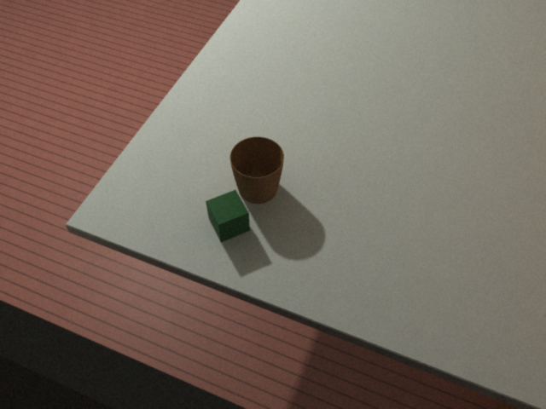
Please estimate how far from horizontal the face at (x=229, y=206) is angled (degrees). 0
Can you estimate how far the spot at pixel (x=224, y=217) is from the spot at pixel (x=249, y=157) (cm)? 15.6
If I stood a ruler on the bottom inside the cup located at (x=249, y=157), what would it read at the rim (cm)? 8.9
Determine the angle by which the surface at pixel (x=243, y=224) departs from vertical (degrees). 0
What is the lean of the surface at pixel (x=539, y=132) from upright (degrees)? 90
